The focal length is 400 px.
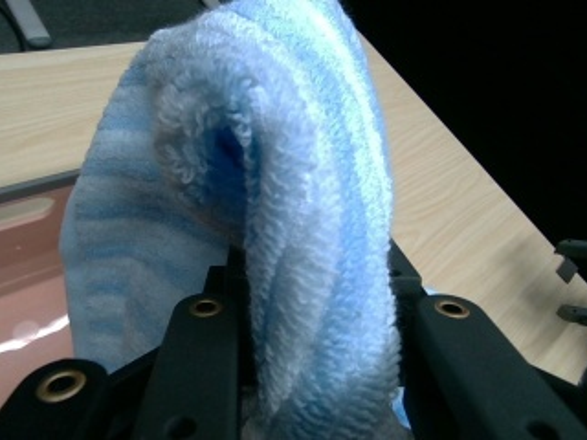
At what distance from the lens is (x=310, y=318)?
0.221 ft

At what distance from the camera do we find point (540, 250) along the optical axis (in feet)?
1.89

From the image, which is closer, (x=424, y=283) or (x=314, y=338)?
(x=314, y=338)

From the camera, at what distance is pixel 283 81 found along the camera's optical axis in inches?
2.78

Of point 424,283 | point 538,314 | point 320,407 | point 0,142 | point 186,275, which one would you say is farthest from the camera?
point 538,314

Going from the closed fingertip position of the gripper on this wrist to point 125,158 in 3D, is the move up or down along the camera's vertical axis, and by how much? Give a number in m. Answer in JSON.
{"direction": "up", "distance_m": 0.025}

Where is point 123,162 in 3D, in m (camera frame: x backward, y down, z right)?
(-0.109, -0.016, -0.047)

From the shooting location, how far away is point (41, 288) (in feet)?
0.94

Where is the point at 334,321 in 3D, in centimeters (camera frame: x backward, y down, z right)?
(-6.8, 1.7, 0.7)

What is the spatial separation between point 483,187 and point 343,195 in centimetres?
59.7

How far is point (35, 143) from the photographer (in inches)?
13.68

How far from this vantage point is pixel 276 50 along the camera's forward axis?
0.241 ft

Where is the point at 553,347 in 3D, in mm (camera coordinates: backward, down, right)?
(-484, 150, 305)

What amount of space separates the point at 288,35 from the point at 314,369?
6.1 centimetres

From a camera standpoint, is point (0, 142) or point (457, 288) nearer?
point (0, 142)

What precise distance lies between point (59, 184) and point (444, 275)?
1.330 feet

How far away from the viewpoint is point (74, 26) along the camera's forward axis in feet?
4.41

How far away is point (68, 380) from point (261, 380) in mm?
31

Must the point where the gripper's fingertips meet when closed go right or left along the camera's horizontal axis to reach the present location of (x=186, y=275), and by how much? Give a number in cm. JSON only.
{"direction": "left", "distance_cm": 3.4}

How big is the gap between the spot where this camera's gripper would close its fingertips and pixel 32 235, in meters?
0.24

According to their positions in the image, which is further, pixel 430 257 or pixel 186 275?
pixel 430 257

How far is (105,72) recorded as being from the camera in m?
0.42

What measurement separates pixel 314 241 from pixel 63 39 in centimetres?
158.1

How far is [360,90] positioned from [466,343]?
0.05m

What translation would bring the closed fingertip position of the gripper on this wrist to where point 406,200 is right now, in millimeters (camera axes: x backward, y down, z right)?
(-403, -32, 140)

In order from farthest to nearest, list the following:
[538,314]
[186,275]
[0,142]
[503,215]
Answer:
[503,215]
[538,314]
[0,142]
[186,275]

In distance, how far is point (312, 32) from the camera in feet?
0.26
